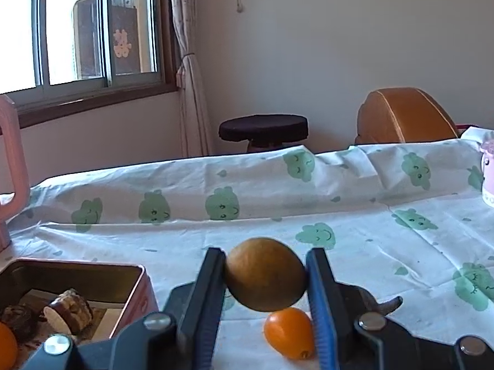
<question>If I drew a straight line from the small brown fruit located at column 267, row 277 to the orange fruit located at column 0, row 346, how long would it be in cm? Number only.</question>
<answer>22.0</answer>
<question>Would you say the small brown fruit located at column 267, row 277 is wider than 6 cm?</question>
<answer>no</answer>
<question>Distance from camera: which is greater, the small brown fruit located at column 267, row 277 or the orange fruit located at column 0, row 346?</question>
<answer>orange fruit</answer>
